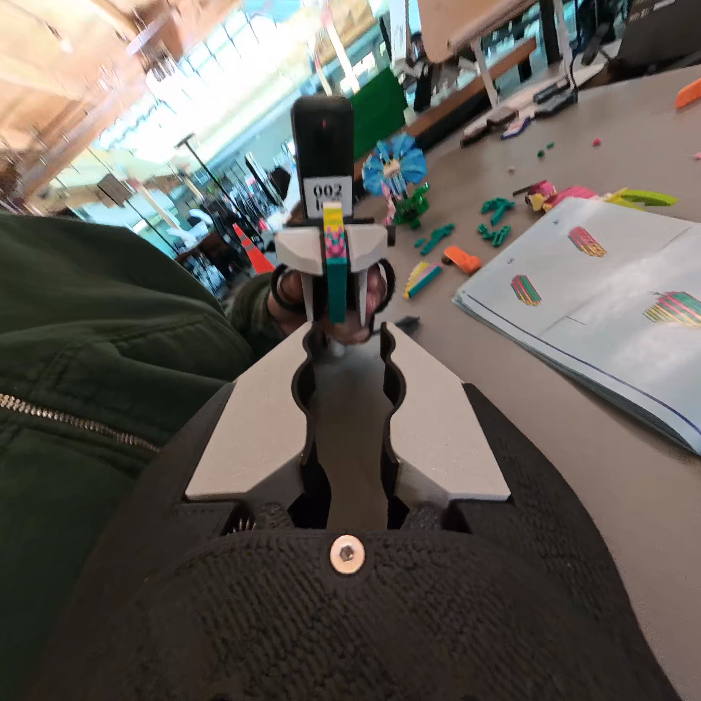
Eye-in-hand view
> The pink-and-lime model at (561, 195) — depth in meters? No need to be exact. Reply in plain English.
The depth at the pink-and-lime model at (561, 195) is 0.28 metres.
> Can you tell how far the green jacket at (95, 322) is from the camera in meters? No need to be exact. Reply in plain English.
The camera's distance to the green jacket at (95, 322) comes out to 0.20 metres.
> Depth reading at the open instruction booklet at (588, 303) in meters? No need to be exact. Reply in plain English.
The distance between the lens and the open instruction booklet at (588, 303) is 0.20 metres.
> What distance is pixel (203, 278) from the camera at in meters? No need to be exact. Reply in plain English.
The z-distance from the camera to pixel (203, 278) is 4.75 metres.
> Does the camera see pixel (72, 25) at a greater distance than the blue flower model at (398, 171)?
yes
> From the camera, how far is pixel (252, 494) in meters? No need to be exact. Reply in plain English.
The depth of pixel (252, 494) is 0.06 metres.
